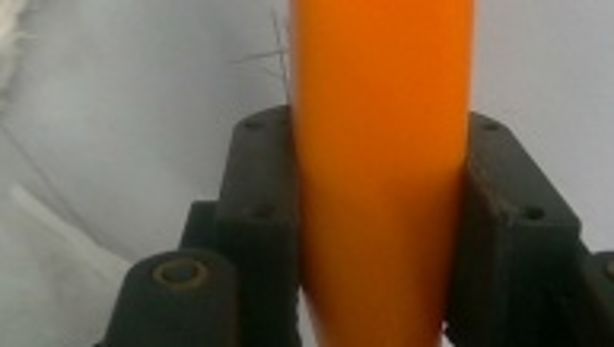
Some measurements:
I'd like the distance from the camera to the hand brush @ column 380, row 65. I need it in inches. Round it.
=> 3 in, roughly.
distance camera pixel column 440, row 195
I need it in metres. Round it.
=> 0.09 m.
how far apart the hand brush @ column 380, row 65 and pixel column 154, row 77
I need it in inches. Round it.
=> They're about 5 in apart.
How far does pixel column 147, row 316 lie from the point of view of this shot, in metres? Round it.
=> Its depth is about 0.07 m.
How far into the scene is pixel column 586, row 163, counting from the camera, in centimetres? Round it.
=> Close to 20 cm.
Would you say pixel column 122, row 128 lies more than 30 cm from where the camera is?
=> No.
